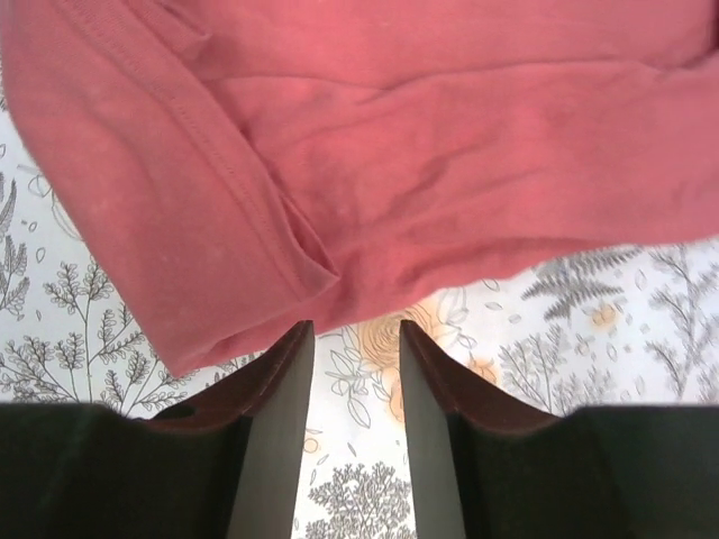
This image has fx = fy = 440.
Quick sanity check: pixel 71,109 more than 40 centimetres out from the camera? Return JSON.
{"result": false}
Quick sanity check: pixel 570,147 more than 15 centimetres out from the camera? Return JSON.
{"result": true}
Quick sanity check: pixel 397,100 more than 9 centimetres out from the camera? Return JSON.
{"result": true}
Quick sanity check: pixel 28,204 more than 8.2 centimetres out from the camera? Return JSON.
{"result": true}
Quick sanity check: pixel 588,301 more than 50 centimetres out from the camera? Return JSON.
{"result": false}
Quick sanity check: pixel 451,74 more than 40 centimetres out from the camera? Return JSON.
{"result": false}
